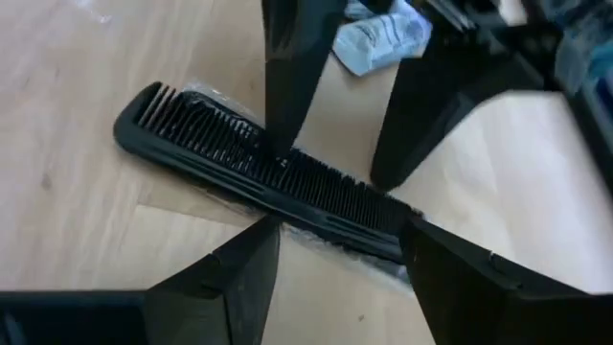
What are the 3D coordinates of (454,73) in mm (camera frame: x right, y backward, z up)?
(58, -123, 40)

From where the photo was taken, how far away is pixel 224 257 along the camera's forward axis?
0.07 m

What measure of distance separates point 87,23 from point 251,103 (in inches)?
2.46

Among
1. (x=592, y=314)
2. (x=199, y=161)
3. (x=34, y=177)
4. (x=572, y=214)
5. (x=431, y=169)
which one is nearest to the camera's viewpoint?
(x=592, y=314)

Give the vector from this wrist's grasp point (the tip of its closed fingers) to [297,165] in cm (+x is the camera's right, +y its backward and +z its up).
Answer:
(-1.5, -1.6, 2.2)

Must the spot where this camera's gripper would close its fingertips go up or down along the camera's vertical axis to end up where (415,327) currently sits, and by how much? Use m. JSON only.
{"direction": "down", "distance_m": 0.043}

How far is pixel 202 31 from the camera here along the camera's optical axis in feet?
0.43

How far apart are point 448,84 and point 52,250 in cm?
14.2

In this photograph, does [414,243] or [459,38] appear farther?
[459,38]

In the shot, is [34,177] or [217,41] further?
[217,41]

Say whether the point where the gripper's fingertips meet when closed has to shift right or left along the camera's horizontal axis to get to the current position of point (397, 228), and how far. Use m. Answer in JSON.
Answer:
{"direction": "right", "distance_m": 0.029}

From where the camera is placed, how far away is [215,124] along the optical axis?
0.12 m

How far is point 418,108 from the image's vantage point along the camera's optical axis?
0.431 feet

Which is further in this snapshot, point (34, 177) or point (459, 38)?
point (459, 38)

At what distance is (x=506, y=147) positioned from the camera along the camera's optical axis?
228 mm

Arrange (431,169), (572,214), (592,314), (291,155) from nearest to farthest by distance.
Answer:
(592,314)
(291,155)
(431,169)
(572,214)

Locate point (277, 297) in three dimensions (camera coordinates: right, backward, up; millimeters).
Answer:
(-10, -103, -41)

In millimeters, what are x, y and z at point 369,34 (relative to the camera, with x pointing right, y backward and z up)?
(35, -175, 79)

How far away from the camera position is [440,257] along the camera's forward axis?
0.08m

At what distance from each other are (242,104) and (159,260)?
0.07m

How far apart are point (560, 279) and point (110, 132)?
0.25 meters

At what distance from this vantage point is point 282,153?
121 millimetres

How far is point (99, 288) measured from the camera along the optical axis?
0.08m

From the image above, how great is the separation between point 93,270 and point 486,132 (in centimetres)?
23.8

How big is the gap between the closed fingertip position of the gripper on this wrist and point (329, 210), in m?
0.01

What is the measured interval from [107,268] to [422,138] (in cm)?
11.8

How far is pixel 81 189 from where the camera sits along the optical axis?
0.289ft
